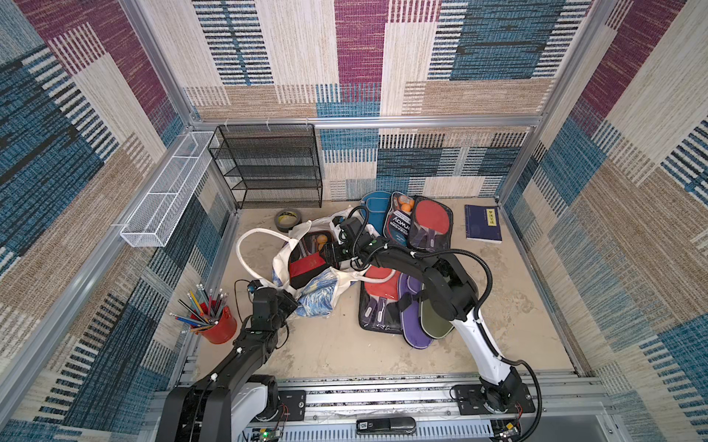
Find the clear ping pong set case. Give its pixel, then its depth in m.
(398, 221), 1.083 m
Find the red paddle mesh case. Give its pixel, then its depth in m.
(431, 233), 1.064 m
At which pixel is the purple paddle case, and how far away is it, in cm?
(411, 328), 84.5 cm
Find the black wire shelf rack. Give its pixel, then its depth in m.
(280, 163), 1.118 m
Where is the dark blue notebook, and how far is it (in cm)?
(483, 222), 114.1 cm
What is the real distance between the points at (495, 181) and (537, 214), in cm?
24.3
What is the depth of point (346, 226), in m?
0.815
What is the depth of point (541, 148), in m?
1.002
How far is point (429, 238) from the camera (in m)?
1.045
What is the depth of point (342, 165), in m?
1.132
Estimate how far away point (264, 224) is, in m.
1.166
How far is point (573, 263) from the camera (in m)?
0.863
